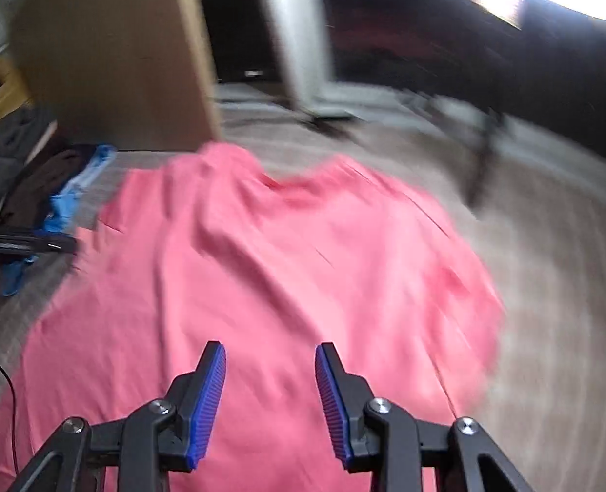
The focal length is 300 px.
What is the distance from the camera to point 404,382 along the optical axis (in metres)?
0.206

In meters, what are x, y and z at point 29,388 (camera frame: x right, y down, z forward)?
(-0.320, 0.165, 0.209)

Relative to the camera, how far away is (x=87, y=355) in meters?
0.228

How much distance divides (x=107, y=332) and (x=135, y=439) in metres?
0.243

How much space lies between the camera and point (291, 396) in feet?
0.682

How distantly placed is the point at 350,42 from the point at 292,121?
0.157 m

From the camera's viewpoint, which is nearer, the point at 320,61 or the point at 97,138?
the point at 320,61

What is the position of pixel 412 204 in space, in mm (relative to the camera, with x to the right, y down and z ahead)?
(117, -45, 304)

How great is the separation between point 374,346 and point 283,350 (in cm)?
7.4

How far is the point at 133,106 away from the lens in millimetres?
407

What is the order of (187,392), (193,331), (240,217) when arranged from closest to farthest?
(187,392), (193,331), (240,217)

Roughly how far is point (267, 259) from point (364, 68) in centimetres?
33.6

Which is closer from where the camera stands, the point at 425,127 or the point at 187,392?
the point at 187,392

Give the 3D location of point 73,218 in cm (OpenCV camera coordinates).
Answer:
(-37.0, -5.4, 38.1)

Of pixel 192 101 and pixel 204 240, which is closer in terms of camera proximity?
pixel 204 240

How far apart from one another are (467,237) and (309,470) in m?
0.255

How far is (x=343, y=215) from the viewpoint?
11.85 inches

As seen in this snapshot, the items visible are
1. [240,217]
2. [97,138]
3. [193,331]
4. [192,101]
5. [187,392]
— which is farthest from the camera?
[97,138]

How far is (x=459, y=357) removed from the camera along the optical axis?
0.682 ft

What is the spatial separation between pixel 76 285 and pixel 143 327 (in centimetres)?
13.6

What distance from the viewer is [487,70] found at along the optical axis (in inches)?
11.55

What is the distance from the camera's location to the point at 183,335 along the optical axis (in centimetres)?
23.0

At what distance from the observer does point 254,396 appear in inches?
8.12
